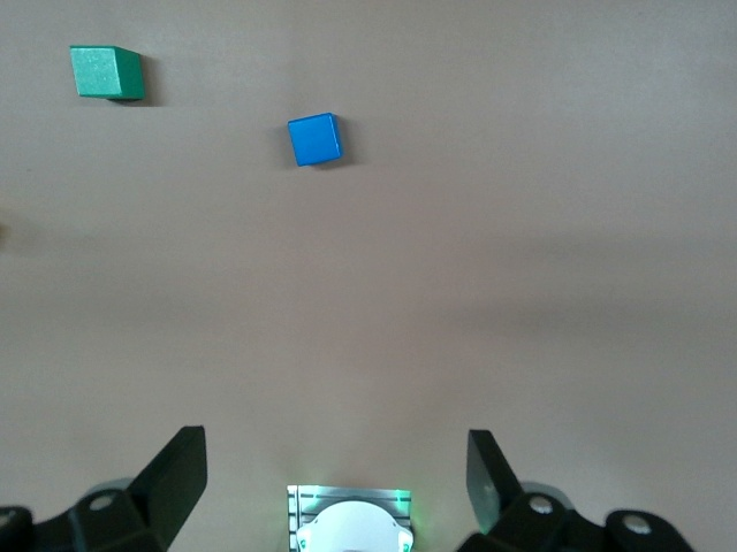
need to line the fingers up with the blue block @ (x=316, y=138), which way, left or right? Left, that's it.
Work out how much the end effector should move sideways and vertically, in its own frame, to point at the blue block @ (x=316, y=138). Go 1.8 inches to the left and 6.9 inches up.
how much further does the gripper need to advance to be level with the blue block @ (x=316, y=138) Estimated 13.8 inches.
